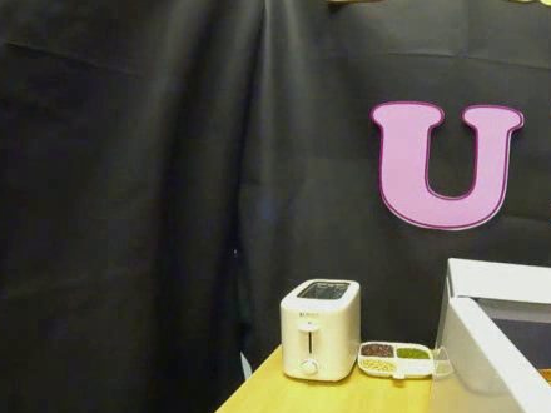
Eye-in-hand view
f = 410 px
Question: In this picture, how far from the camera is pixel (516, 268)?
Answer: 56.6cm

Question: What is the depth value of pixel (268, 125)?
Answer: 88.3cm

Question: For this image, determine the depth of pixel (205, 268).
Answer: 78.3cm

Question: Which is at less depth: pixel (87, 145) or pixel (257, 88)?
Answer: pixel (87, 145)

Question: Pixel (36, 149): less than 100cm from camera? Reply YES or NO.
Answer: YES

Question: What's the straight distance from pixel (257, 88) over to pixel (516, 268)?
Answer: 69.2cm

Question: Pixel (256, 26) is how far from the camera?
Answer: 87.1cm

